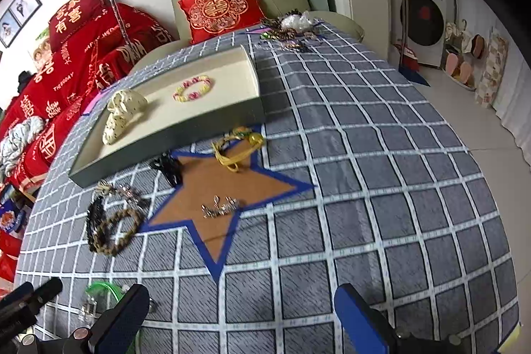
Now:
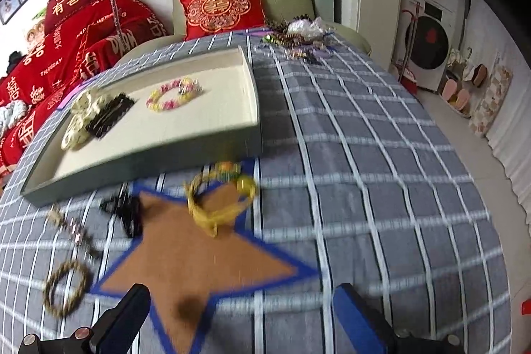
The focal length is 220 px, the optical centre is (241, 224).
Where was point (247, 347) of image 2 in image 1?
[264, 241]
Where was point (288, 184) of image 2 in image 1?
[286, 136]
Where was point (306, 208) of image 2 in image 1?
[300, 149]
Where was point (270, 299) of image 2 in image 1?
[278, 206]
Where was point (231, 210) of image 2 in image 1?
[246, 153]
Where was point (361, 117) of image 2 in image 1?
[343, 87]
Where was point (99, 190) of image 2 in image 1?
[141, 162]
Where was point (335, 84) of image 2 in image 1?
[323, 65]
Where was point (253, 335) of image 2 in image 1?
[268, 231]
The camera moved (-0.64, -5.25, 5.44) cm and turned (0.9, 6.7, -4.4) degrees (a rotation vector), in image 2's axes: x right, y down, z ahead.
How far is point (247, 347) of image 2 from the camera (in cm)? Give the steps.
Same point in image 1: (264, 241)
Lens distortion: too large to triangulate
Depth by eye ≈ 10.8 cm
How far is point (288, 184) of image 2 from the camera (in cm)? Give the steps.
Same point in image 1: (286, 136)
Lens distortion: too large to triangulate
Depth by eye ≈ 15.3 cm
